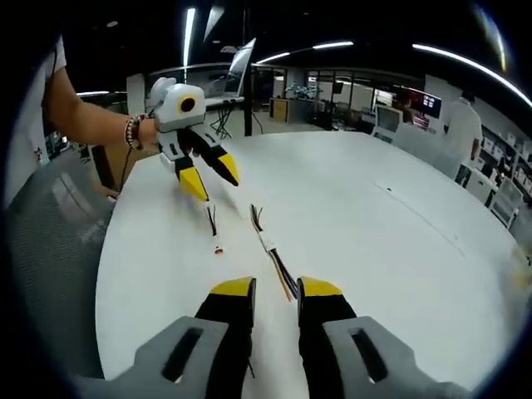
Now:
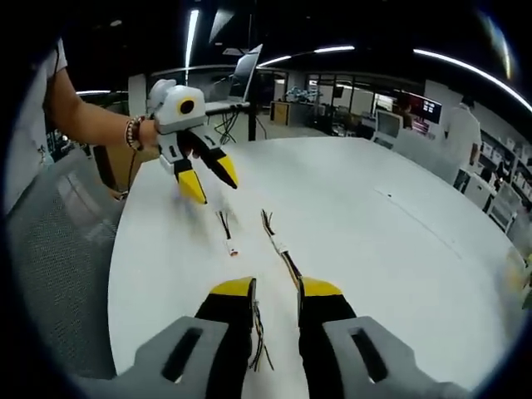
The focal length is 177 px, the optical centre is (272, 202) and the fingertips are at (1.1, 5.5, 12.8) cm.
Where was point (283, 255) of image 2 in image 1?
[271, 253]
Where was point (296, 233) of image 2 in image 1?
[290, 229]
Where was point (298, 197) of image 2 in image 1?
[292, 192]
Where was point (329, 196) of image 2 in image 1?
[325, 191]
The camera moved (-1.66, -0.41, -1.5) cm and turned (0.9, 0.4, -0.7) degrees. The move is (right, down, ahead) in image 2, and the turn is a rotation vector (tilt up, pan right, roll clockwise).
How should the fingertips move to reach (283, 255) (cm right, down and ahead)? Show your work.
Match in image 1: (271, 253)
Lens distortion: small
Corrected for the turn = (271, 253) rotated by (-0.9, -0.4, 0.7) degrees = (269, 256)
Parallax in x = 269 - 283 = -14 px
Pixels from centre = 269 - 272 = -3 px
Depth = (focal length × move right - pixels from centre × move ahead) / parallax = (177 × (-1.66) - (-3) × (-1.5)) / (-14) = (-293.82 - 4.5) / (-14) = -298.32 / (-14) = 21.3 cm
Right of the camera ≈ 1.4 cm
Down from the camera ≈ 6.7 cm
From the fingertips = (right, down, depth) - fingertips = (1.4, 6.7, 21.3) - (1.1, 5.5, 12.8) = (0.3, 1.2, 8.5) cm
Between the fingers? no
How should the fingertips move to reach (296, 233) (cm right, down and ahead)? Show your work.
Match in image 1: (290, 229)
Lens distortion: small
Corrected for the turn = (290, 229) rotated by (-0.9, -0.4, 0.7) degrees = (288, 232)
Parallax in x = 288 - 296 = -8 px, too small to triangulate
Estimated depth ≈ 26.2 cm
Right of the camera ≈ 3.6 cm
Down from the camera ≈ 4.8 cm
From the fingertips = (right, down, depth) - fingertips = (3.6, 4.8, 26.2) - (1.1, 5.5, 12.8) = (2.5, -0.7, 13.4) cm
Between the fingers? no
